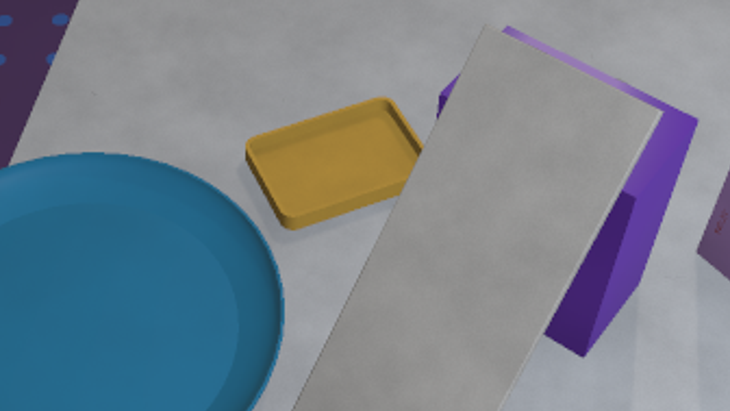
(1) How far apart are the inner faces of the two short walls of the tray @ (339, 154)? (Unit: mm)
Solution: 79 millimeters
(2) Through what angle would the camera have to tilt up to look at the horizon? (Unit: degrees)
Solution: 50 deg
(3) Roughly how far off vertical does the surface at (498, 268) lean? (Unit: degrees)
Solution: 43 deg
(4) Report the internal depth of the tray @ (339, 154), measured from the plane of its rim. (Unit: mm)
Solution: 8 millimeters
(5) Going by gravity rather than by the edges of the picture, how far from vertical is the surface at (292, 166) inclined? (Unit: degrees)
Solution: 90 deg
